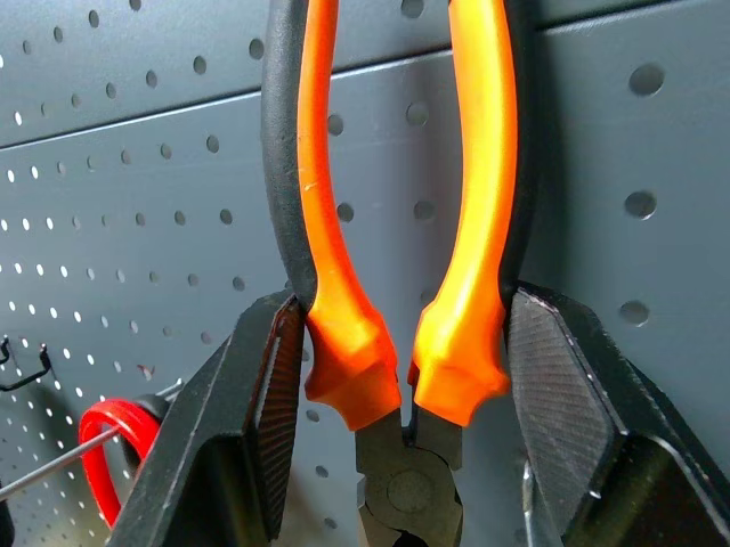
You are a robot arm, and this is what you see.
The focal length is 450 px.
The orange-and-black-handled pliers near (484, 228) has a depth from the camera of 82 millimetres.
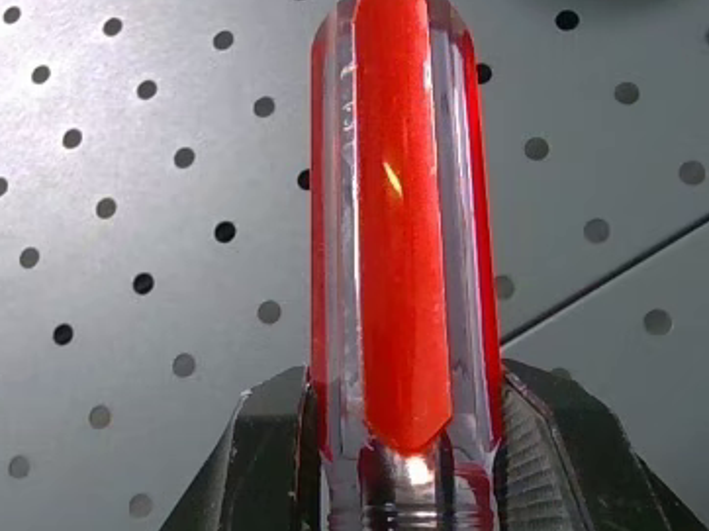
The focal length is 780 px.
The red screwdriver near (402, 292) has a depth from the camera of 94 millimetres.
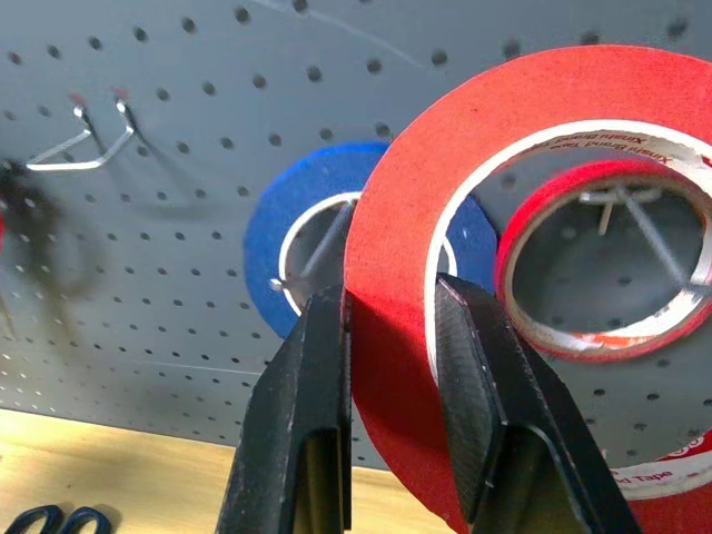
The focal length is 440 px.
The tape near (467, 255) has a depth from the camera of 185 millimetres.
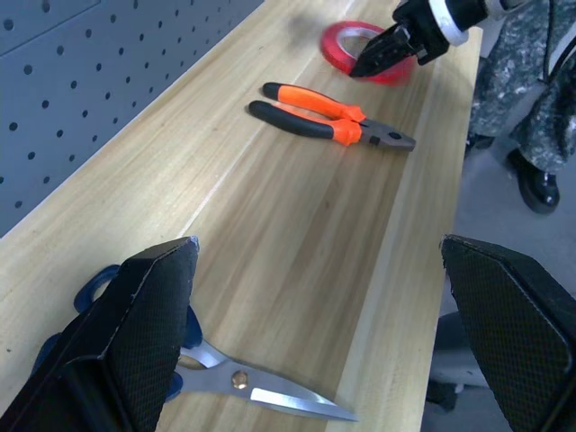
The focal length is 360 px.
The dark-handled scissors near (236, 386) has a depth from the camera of 197 millimetres.
